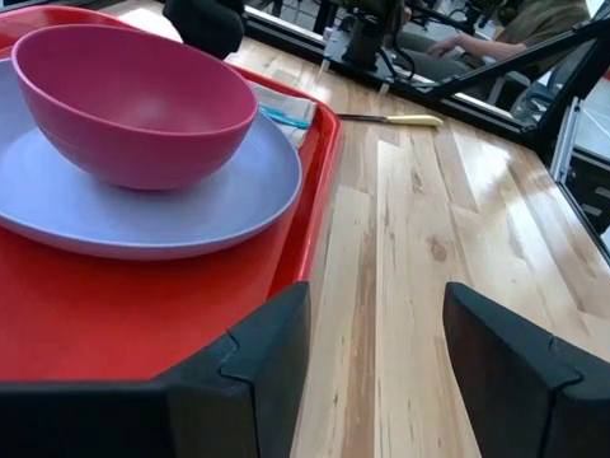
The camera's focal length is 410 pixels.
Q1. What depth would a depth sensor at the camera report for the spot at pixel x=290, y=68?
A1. 64.9 centimeters.

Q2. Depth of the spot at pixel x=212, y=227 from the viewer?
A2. 31.4 centimeters.

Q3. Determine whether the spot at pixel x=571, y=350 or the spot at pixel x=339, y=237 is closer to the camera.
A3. The spot at pixel x=571, y=350.

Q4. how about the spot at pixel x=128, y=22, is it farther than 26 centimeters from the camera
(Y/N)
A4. Y.

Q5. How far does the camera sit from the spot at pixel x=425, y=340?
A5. 30.1 centimeters.

